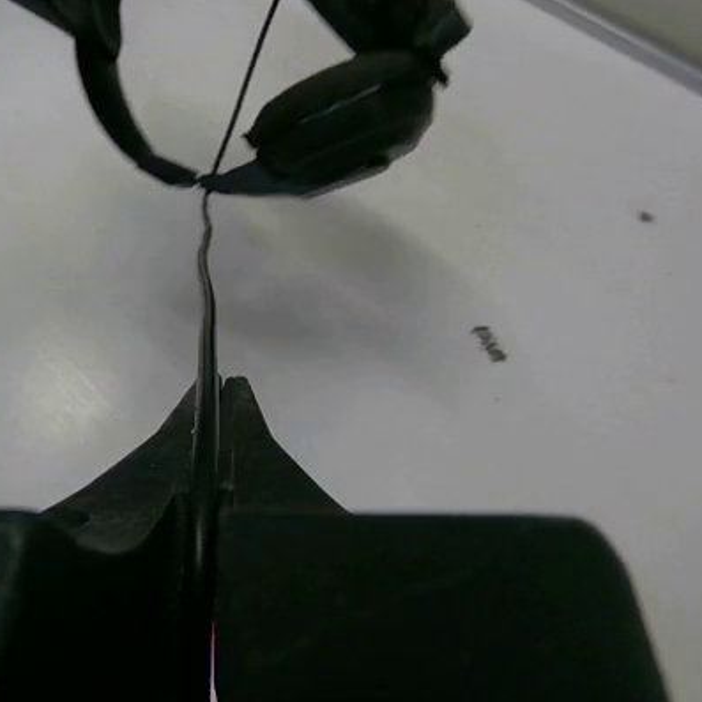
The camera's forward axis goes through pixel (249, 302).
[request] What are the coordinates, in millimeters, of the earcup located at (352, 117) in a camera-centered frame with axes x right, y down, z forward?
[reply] (47, -84, 314)
